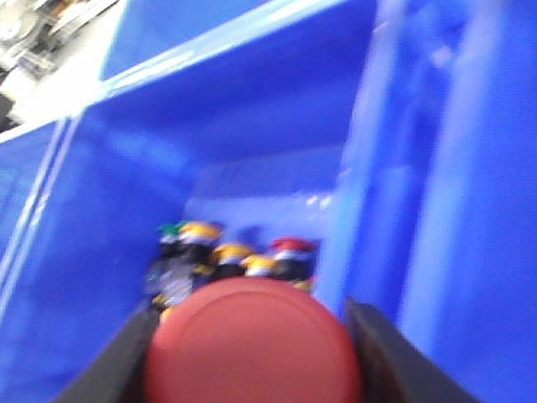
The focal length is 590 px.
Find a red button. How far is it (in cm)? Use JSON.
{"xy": [255, 383], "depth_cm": 9.8}
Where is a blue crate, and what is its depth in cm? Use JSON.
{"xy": [220, 167], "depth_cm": 67.9}
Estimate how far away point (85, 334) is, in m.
0.62
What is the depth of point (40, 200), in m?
0.64
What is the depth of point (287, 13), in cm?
38.5
